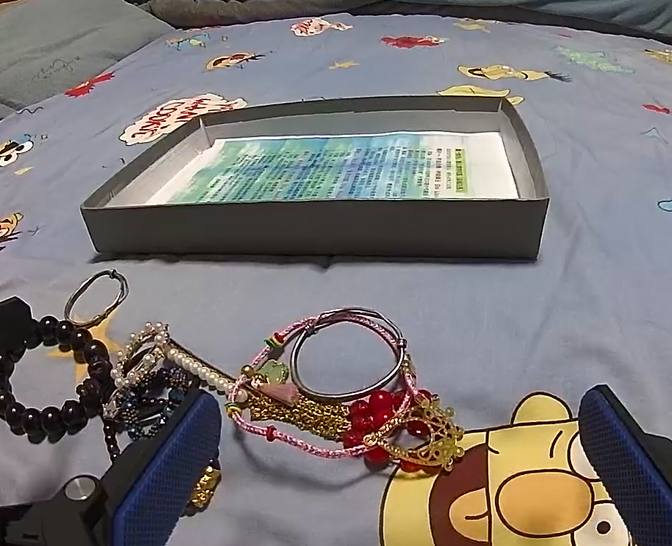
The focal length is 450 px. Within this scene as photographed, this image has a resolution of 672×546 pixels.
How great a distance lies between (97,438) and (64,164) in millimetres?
394

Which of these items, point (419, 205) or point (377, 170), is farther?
point (377, 170)

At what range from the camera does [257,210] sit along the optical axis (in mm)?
239

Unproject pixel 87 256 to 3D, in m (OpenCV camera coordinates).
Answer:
(-0.186, -0.012, 0.296)

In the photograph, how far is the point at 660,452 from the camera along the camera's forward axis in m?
0.068

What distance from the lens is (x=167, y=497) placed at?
0.080 meters

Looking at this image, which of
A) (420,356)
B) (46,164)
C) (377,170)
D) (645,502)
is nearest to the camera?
(645,502)

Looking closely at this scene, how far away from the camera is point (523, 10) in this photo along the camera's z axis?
96.2 cm

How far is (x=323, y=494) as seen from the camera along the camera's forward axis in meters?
0.148

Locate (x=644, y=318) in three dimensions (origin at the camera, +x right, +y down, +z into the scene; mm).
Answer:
(147, 23, 176)

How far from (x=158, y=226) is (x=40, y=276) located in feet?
0.387

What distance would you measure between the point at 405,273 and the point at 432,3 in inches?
43.65

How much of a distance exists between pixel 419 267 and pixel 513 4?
3.615 ft

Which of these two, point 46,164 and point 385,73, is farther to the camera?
point 385,73

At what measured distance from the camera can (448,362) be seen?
7.05 inches

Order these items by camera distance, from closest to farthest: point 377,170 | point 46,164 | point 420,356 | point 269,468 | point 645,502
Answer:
point 645,502 < point 269,468 < point 420,356 < point 377,170 < point 46,164

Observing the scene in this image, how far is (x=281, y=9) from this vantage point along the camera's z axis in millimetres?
1105

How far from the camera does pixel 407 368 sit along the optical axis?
0.573 ft

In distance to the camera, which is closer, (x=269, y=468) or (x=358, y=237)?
(x=269, y=468)

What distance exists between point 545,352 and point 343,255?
0.121m

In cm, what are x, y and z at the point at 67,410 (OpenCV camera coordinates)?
(-13.5, 6.7, 18.5)

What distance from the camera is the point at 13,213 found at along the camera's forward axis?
376 mm

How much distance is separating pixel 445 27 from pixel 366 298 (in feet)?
2.961
